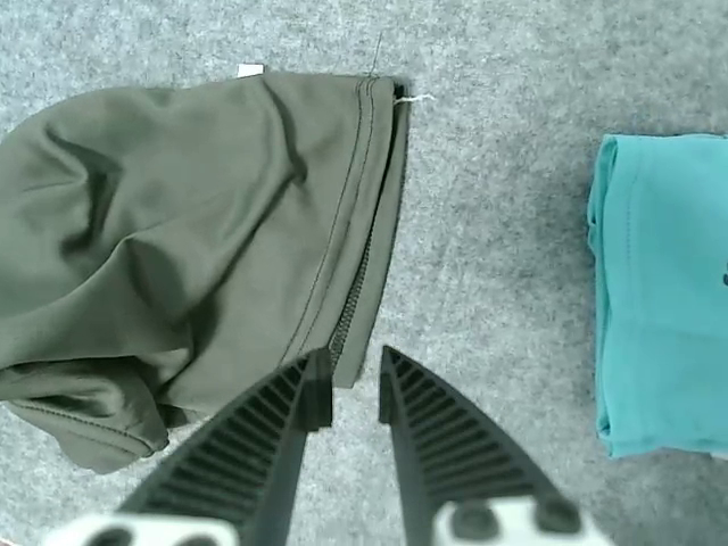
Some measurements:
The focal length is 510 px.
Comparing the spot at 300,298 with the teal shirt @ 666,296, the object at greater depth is the spot at 300,298.
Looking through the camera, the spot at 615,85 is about 0.25 meters away.
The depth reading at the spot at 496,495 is 0.08 meters.
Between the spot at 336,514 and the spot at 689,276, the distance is 0.20 meters.
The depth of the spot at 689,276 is 0.22 meters.
